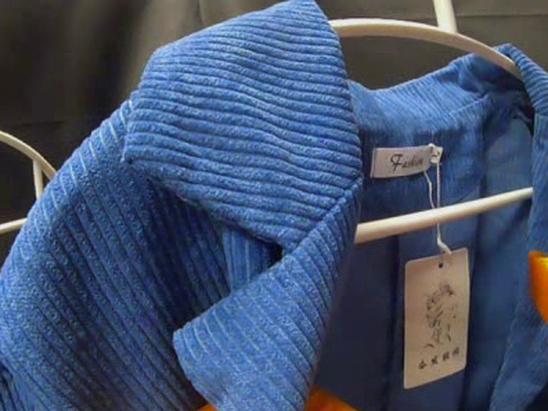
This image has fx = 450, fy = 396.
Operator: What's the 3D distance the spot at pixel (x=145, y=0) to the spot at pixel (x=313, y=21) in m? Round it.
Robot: 0.86 metres
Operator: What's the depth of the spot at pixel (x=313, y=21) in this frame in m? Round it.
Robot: 0.13 metres
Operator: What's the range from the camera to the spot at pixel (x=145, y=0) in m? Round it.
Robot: 0.82 metres
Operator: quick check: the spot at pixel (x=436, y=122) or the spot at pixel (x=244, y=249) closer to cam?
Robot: the spot at pixel (x=244, y=249)
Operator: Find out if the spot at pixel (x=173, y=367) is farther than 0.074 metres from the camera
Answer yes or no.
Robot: yes
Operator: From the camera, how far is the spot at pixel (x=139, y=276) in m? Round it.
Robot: 0.12 metres
